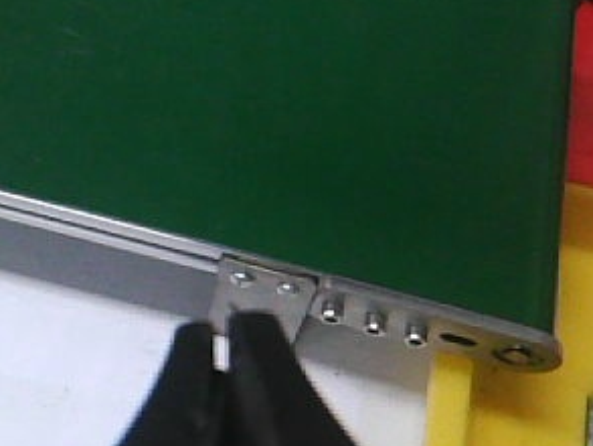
Answer this for the image: point (292, 221) closer to the camera than point (43, 266)?
Answer: Yes.
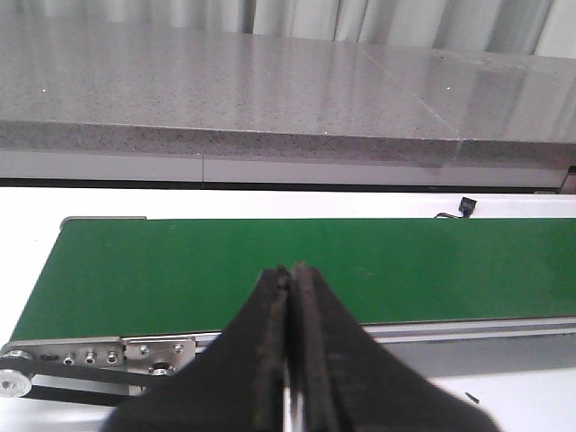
Answer this for the image: point (237, 247) closer to the camera than point (418, 200)?
Answer: Yes.
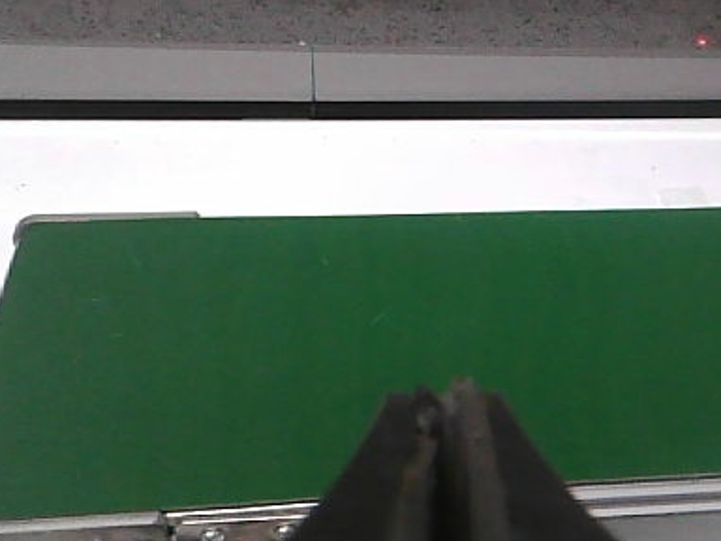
Answer this for the image: point (365, 269) closer to the camera than point (714, 19)?
Answer: Yes.
